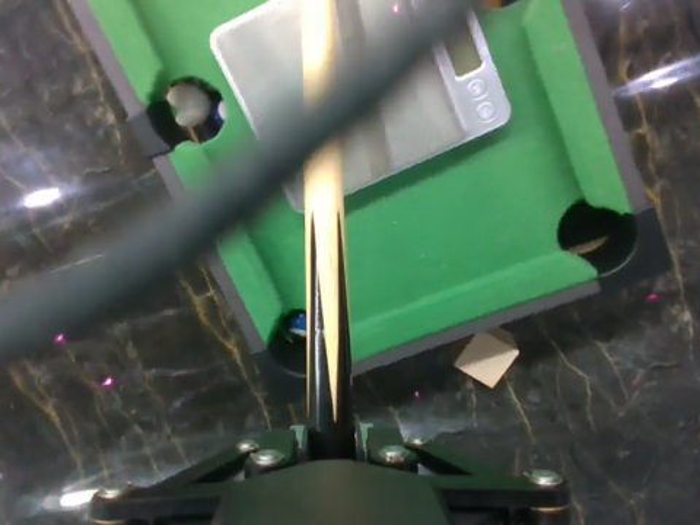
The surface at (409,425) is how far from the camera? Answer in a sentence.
The depth is 46.6 cm.

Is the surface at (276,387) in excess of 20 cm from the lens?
Yes.

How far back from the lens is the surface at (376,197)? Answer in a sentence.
The camera is 36.4 cm from the surface at (376,197).

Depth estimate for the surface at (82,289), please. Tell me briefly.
45.2 cm, roughly.

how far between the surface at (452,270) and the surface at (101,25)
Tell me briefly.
About 22.5 cm, straight-line.

